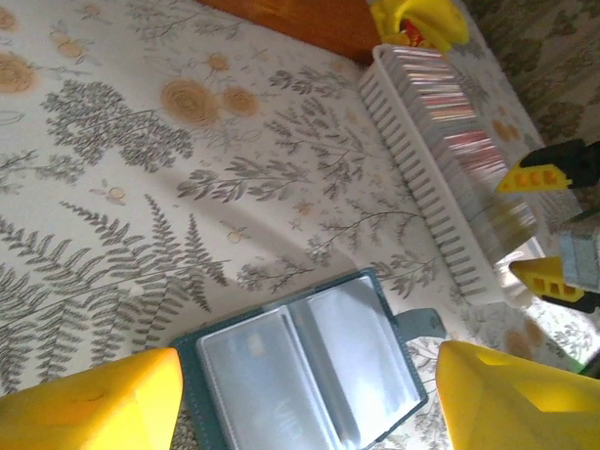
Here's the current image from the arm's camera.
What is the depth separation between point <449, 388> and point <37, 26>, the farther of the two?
approximately 5.7 inches
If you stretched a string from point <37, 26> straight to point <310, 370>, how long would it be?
approximately 10.5 inches
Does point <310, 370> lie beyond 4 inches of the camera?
yes
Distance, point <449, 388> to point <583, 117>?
approximately 28.9 inches
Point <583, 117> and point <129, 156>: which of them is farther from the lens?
point <583, 117>
